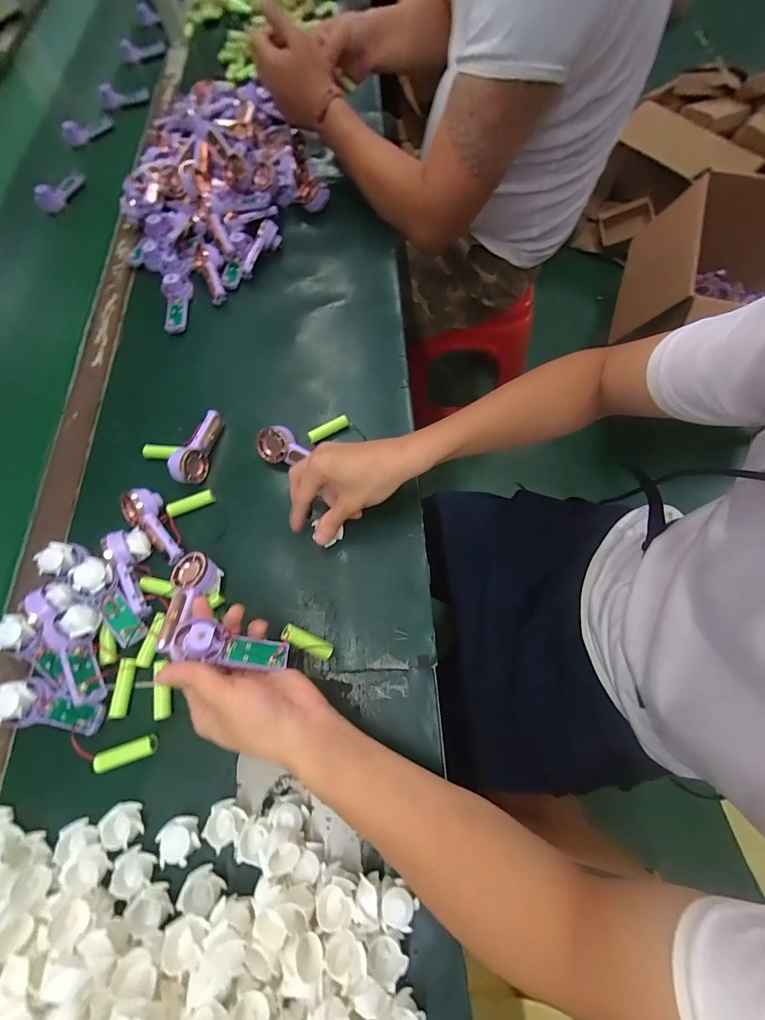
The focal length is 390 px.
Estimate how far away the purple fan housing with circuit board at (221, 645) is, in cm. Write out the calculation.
Edge pixels: (173, 638), (289, 653)
Real span ≈ 9.8 cm
Span in pixels = sqrt((289 - 173)^2 + (653 - 638)^2) = 117 px
Depth = focal length * real span / span in pixels = 390 * 9.8 / 117 = 32.7 cm
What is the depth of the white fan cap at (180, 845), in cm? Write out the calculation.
Edge pixels: (180, 816), (180, 868)
Real span ≈ 4.4 cm
Span in pixels = 868 - 816 = 52 px
Depth = focal length * real span / span in pixels = 390 * 4.4 / 52 = 33.0 cm
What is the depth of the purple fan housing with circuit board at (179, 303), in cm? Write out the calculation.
Edge pixels: (176, 272), (176, 334)
Real span ≈ 8.8 cm
Span in pixels = 334 - 272 = 62 px
Depth = focal length * real span / span in pixels = 390 * 8.8 / 62 = 55.4 cm
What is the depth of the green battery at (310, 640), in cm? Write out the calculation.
Edge pixels: (283, 630), (332, 655)
Real span ≈ 5.2 cm
Span in pixels = sqrt((332 - 283)^2 + (655 - 630)^2) = 55 px
Depth = focal length * real span / span in pixels = 390 * 5.2 / 55 = 36.9 cm
